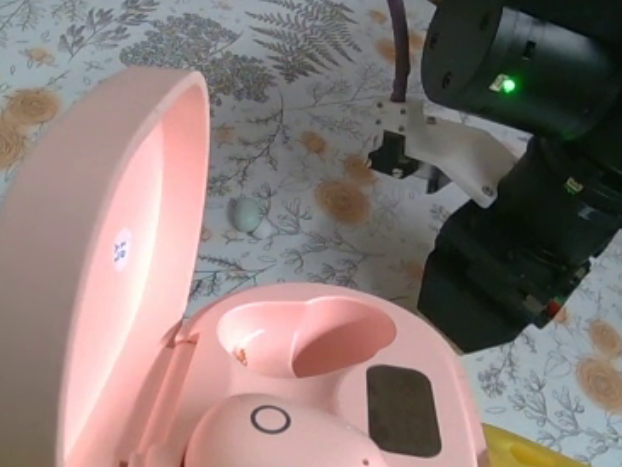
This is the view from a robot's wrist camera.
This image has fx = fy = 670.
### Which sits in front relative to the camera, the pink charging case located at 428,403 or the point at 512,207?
The pink charging case located at 428,403

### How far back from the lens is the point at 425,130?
Roughly 0.344 metres

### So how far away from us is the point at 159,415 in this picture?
Roughly 0.076 metres

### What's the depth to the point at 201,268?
Roughly 0.365 metres

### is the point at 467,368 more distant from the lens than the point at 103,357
Yes

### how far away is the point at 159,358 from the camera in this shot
Roughly 0.086 metres

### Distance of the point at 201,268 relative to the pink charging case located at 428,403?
Roughly 0.293 metres

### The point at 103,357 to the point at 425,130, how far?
Roughly 0.289 metres

